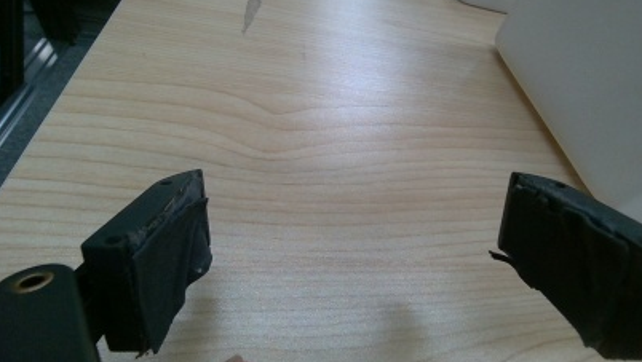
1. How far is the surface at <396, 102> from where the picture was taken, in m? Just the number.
0.226
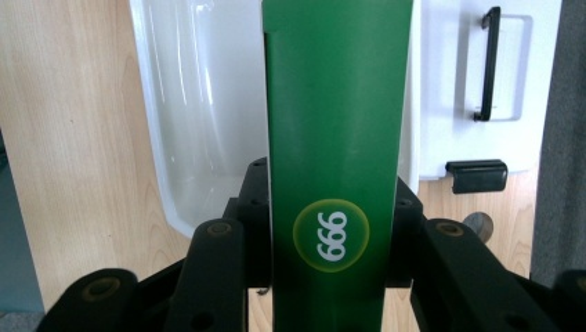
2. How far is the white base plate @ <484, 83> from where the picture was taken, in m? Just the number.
0.310
